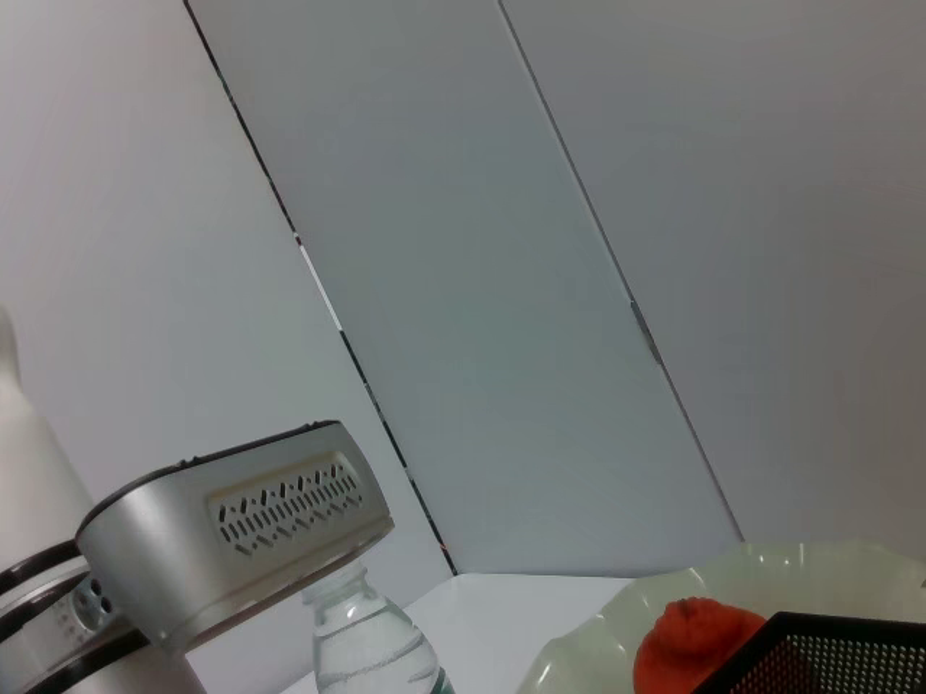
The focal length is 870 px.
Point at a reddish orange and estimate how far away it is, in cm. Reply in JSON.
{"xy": [695, 642], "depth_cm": 43.6}
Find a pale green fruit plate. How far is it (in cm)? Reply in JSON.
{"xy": [753, 571], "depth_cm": 51.4}
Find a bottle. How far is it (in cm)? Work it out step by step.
Location: (369, 642)
Endpoints: (313, 641), (415, 625)
Size in the image = √((415 − 313)² + (641 − 625)²) = 103 px
True size ≈ 4.9 cm
Depth = focal length × true size ÷ size in the image = 870 × 4.9 ÷ 103 = 41.4 cm
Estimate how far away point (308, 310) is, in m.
0.929
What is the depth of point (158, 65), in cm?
88.6
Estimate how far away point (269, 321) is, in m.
0.905
